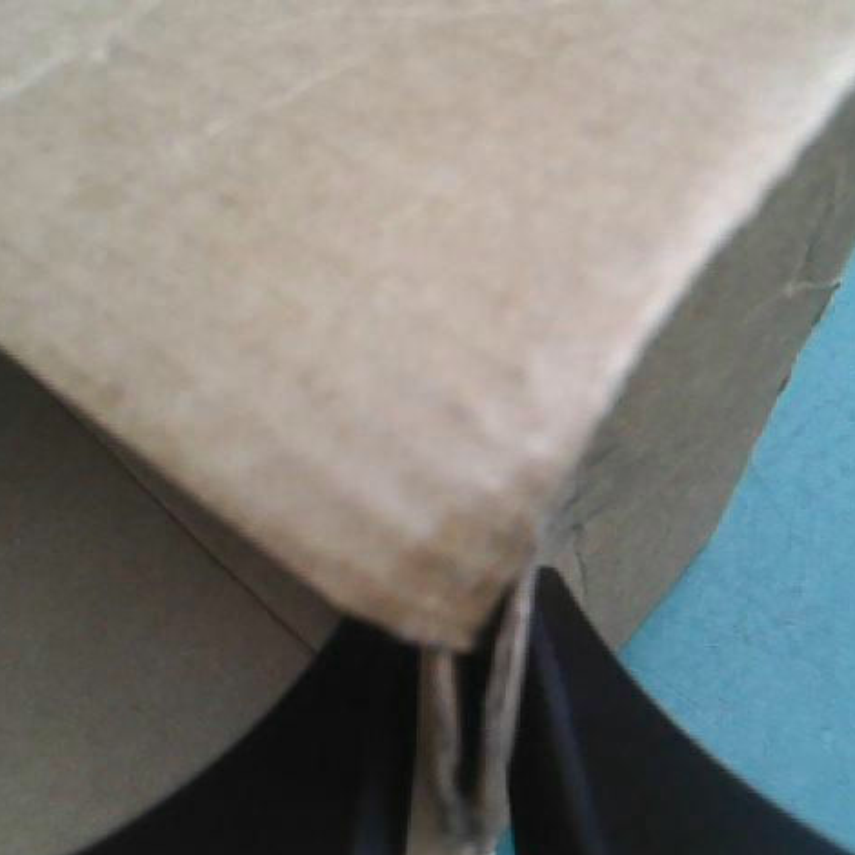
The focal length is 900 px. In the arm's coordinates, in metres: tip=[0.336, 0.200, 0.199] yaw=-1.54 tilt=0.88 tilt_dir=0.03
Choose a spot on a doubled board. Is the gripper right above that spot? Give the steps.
Doubled board: pixel (331, 273)
Where the gripper would land: (452, 754)
Gap right in the image ≈ -0.016 m
Gap up in the image ≈ 0.028 m
Image right, in the arm's axes = (cos(yaw), sin(yaw)) = (cos(-1.54), sin(-1.54)) = (0.031, -1.000)
Image up, in the arm's axes = (-sin(yaw), cos(yaw)) = (1.000, 0.031)
Move = gap right * image right + gap up * image up = -0.016 * (0.031, -1.000) + 0.028 * (1.000, 0.031) = (0.028, 0.017) m
Target = tip + move = (0.336, 0.200) + (0.028, 0.017) = (0.364, 0.217) m
Length of the move = sqrt(0.028^2 + 0.017^2) = 0.033 m
Lined up (within 0.02 m)? 0.033 >= 0.02, so no
